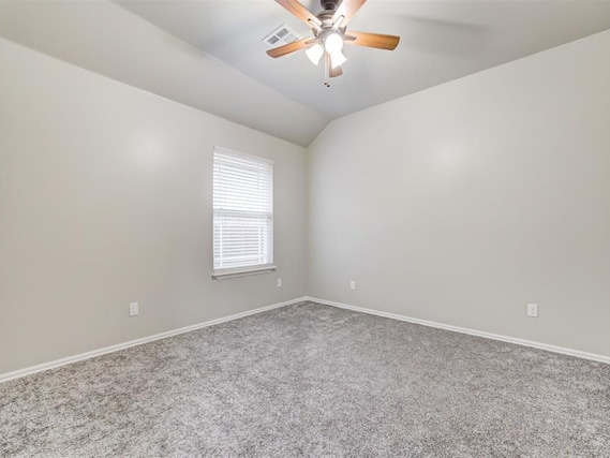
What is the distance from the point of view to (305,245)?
4539 mm

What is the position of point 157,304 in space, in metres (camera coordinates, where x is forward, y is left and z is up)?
(2.99, 1.45, -0.74)

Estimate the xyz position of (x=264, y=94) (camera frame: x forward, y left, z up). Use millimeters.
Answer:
(3415, 456, 1527)

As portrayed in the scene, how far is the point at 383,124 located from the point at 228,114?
1.86 metres

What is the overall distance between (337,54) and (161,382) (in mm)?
2600

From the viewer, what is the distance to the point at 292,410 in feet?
5.77

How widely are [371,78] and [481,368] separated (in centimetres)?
287

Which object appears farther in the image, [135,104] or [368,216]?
[368,216]

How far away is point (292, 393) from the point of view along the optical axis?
1.95m

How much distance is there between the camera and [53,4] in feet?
6.86

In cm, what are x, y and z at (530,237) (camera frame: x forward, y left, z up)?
(264, -206, -8)

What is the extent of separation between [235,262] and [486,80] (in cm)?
337

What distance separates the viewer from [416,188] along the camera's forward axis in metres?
3.39

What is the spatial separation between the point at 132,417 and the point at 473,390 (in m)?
2.09

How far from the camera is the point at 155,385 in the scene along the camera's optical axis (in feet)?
6.81

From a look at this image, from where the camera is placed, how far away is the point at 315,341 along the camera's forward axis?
9.36 feet

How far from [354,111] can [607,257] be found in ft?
9.84

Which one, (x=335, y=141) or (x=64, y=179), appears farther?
(x=335, y=141)

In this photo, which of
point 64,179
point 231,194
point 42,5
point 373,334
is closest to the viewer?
point 42,5

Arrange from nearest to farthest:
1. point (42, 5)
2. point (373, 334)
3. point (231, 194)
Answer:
point (42, 5)
point (373, 334)
point (231, 194)

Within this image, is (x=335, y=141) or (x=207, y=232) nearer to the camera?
(x=207, y=232)

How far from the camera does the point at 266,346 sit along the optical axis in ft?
9.00

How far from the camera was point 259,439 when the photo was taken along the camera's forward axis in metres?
1.52
